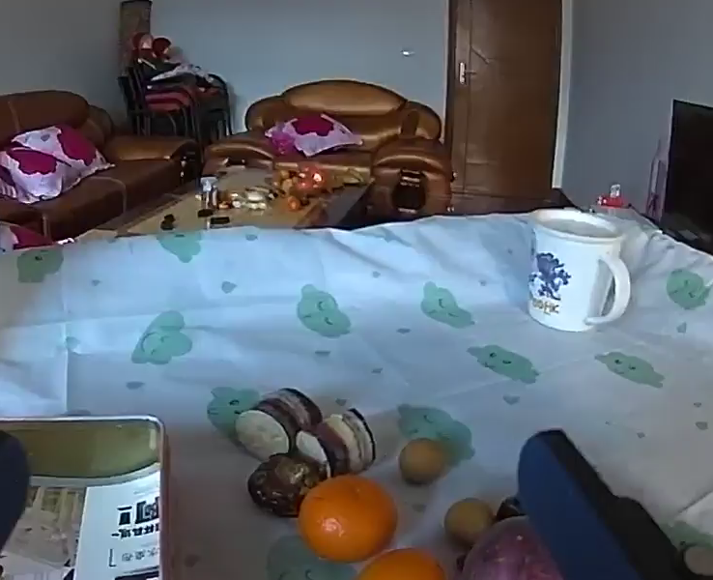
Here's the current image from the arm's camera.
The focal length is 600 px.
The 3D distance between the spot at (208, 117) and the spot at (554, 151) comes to 8.7 feet.
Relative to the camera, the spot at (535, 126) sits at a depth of 14.1 feet.
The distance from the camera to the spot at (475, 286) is 2.0 feet.
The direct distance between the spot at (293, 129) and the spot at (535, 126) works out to 6.3 feet.
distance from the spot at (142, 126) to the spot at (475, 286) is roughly 12.9 feet
